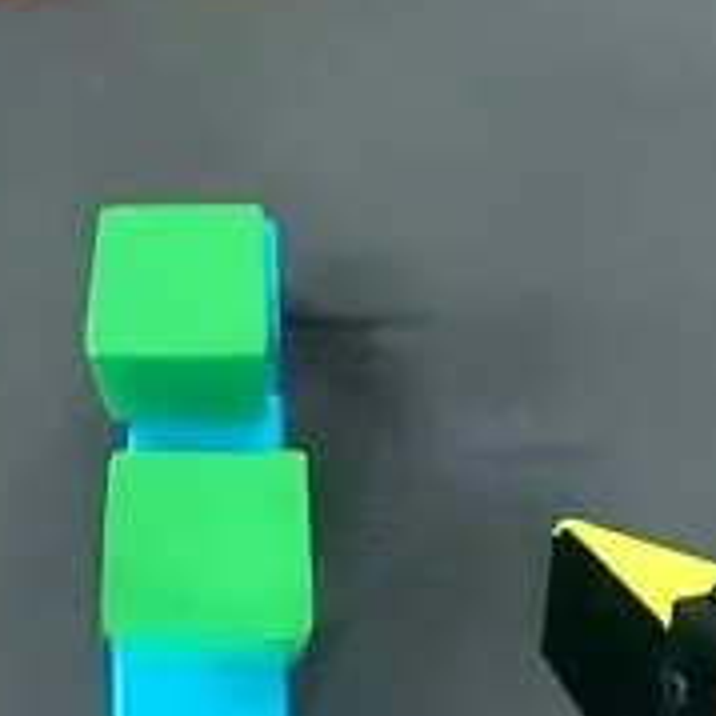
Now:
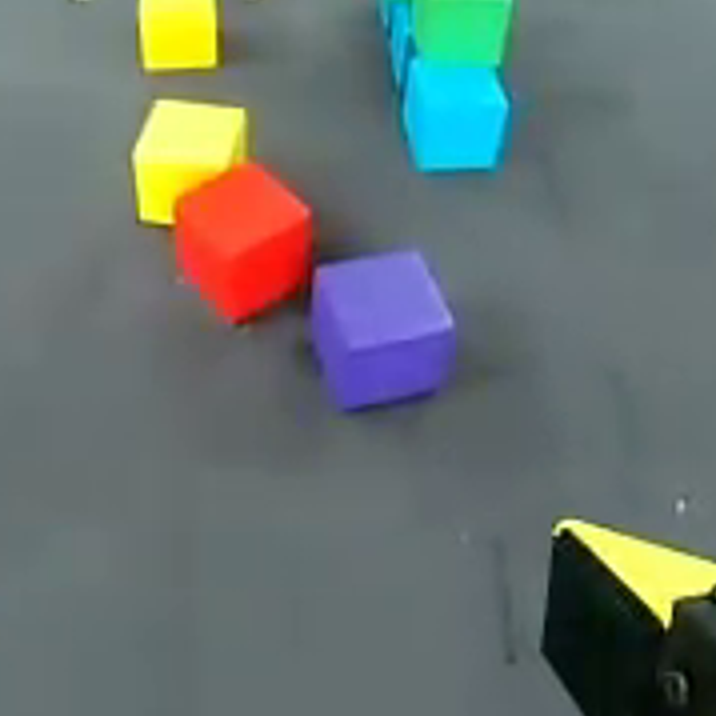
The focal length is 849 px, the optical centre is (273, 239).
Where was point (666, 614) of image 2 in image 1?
on the gripper
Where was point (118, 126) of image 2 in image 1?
out of view
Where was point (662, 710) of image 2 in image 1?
on the gripper
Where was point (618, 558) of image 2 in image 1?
on the gripper
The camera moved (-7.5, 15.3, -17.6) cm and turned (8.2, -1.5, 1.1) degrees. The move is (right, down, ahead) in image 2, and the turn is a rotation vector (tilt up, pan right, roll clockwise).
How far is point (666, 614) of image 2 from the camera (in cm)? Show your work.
Match in image 1: it moves with the camera, so can't triangulate
Depth by eye ~ 7.3 cm
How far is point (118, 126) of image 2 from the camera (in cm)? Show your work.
Match in image 1: out of view, so can't triangulate
Depth by eye ~ 32.0 cm
